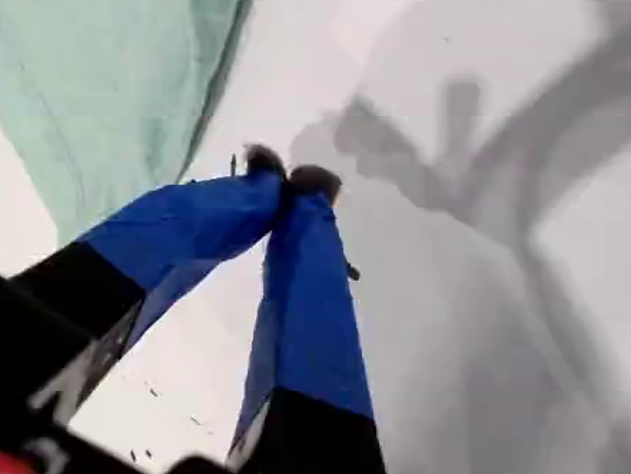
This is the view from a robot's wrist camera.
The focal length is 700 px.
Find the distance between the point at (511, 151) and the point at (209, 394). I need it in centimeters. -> 14.7 centimeters.
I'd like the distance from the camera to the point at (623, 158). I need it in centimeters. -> 17.1 centimeters.
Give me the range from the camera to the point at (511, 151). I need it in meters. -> 0.186 meters.
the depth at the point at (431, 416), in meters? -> 0.214 meters.
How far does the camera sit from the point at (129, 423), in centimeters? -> 29.9 centimeters.
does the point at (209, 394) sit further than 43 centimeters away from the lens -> No.
